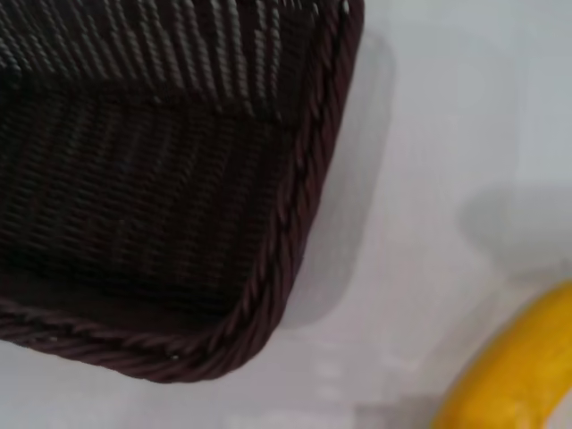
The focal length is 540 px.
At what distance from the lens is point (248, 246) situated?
0.320 meters

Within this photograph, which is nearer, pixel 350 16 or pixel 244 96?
pixel 350 16

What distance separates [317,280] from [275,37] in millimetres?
139

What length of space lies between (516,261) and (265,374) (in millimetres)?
150

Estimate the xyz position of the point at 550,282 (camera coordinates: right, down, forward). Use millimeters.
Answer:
(136, 35, 289)

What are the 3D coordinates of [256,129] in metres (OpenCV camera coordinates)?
(-0.023, -0.056, 0.347)

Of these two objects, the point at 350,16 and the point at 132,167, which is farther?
the point at 132,167

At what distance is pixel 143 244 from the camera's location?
334mm

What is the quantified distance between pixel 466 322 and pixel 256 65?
18.9cm

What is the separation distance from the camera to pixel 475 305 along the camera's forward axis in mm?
292

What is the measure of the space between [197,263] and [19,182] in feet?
0.474

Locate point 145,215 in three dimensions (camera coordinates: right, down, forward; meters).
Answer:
(-0.092, 0.000, 0.341)

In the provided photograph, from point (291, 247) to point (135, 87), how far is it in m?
0.215

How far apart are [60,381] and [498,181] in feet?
0.923

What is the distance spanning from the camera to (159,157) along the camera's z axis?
1.163 feet

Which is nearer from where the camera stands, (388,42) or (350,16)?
(350,16)

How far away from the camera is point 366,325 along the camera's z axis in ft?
0.980

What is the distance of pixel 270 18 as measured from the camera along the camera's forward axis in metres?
0.294

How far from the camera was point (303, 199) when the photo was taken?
0.701ft

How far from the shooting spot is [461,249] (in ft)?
0.995

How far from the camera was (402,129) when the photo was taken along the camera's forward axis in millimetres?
336
